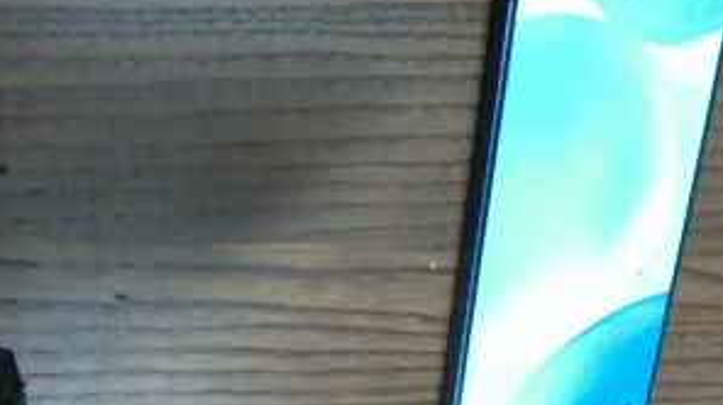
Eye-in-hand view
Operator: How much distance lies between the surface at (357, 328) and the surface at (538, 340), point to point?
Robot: My estimate is 2.1 in.
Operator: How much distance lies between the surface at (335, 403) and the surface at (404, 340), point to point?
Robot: My estimate is 1.0 in.
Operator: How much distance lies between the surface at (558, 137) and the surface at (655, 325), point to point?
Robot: My estimate is 3.1 in.
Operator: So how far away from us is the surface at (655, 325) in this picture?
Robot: I'd estimate 9.7 in.
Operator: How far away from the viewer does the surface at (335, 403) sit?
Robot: Its depth is about 8.6 in.
